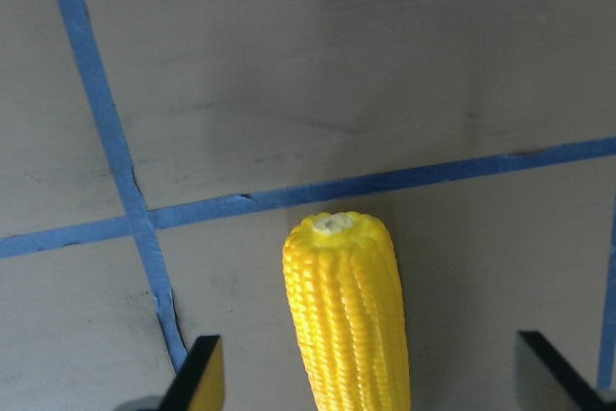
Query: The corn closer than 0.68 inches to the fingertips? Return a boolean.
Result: False
